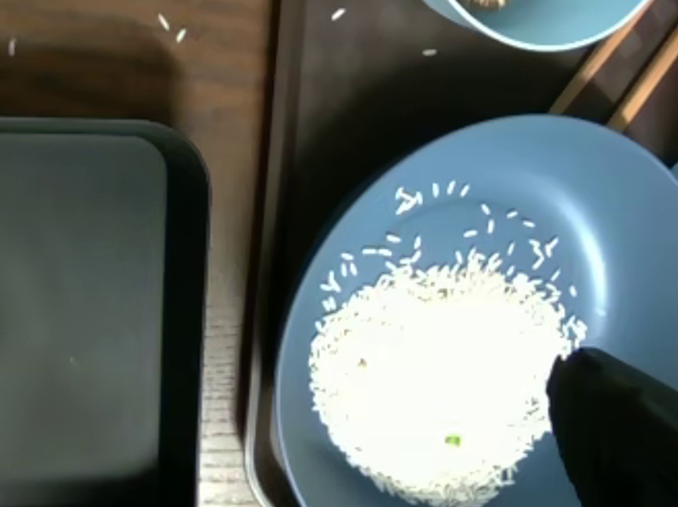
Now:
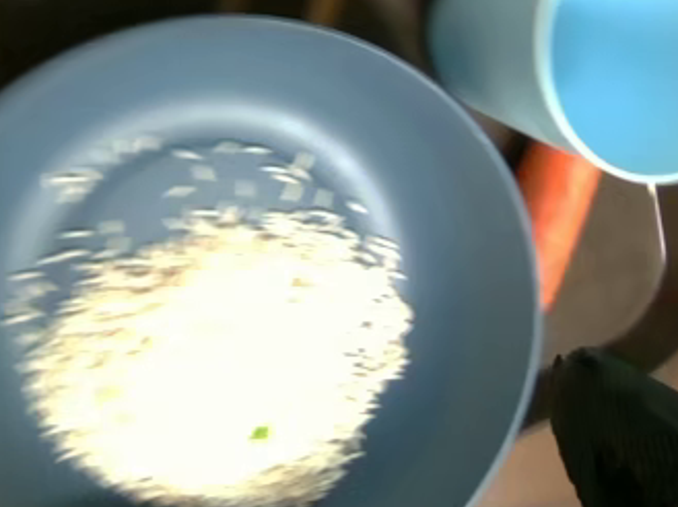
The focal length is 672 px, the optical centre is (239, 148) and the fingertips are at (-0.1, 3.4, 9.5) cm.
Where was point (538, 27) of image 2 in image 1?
out of view
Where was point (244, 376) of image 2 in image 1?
[456, 390]
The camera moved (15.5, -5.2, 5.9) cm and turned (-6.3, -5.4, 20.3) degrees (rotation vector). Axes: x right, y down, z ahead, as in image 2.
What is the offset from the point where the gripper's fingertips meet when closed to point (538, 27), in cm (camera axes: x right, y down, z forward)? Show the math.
In image 1: out of view, so can't triangulate
Depth by eye ≈ 16.4 cm
Right of the camera = (x − centre x) × depth / focal length = (538 − 239) × 16.4 / 672 = 7.3 cm
Down from the camera = (y − centre y) × depth / focal length = (27 − 148) × 16.4 / 672 = -3.0 cm
Offset = (right, down, depth) − fingertips = (7.3, -3.0, 16.4) − (-0.1, 3.4, 9.5) = (7.4, -6.4, 6.9) cm
Would closing now pinch that exact spot? no
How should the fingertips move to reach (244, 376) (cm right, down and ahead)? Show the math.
In image 1: (456, 390)
Lens distortion: small
Without the rotation = (456, 390) rotated by (6.3, 5.4, -20.3) degrees = (580, 217)
Shift in x = 580 − 244 = 336 px
Pixels from centre = 580 − 239 = 341 px
Depth = (focal length × move right − pixels from centre × move ahead) / shift = (672 × 15.5 − 341 × 5.9) / 336 = (10416 − 2011.9) / 336 = 8404.1 / 336 = 25.0 cm
Right of the camera = (x − centre x) × depth / focal length = (244 − 239) × 25.0 / 672 = 0.2 cm
Down from the camera = (y − centre y) × depth / focal length = (376 − 148) × 25.0 / 672 = 8.5 cm
Offset = (right, down, depth) − fingertips = (0.2, 8.5, 25.0) − (-0.1, 3.4, 9.5) = (0.3, 5.1, 15.5) cm
Would closing now pinch that exact spot? no
